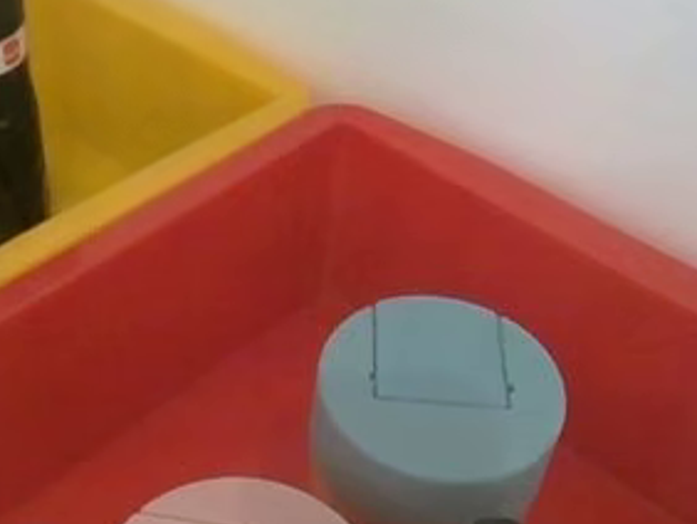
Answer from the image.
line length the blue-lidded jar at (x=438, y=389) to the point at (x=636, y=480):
10.1 centimetres
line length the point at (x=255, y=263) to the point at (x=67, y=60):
12.9 centimetres
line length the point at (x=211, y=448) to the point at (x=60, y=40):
17.3 centimetres
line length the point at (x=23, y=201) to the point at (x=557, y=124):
17.4 centimetres
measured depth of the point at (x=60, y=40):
35.8 centimetres
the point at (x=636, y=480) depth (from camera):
27.0 centimetres
